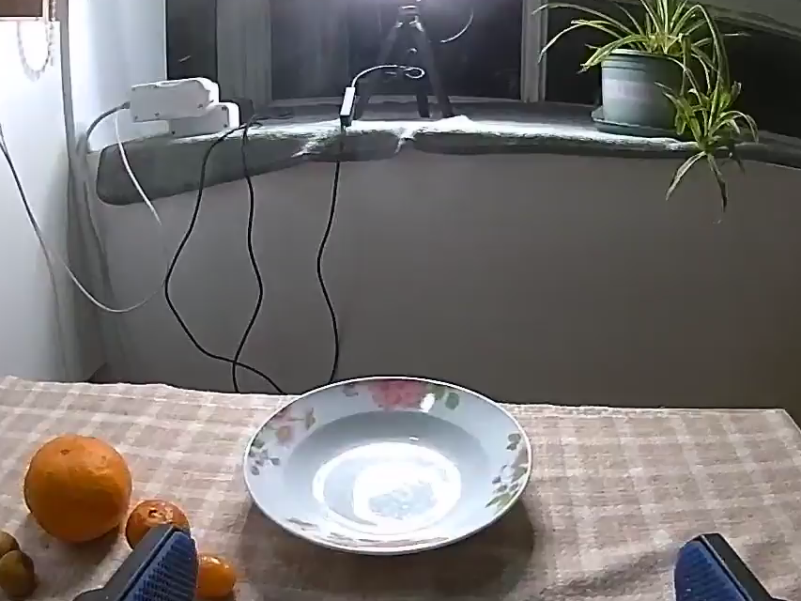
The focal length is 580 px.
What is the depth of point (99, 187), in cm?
66.0
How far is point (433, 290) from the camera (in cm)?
70.8
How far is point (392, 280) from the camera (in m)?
0.706
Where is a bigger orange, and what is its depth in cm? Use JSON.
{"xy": [76, 486], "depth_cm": 30.4}
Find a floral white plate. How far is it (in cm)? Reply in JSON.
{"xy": [368, 465], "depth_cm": 39.1}
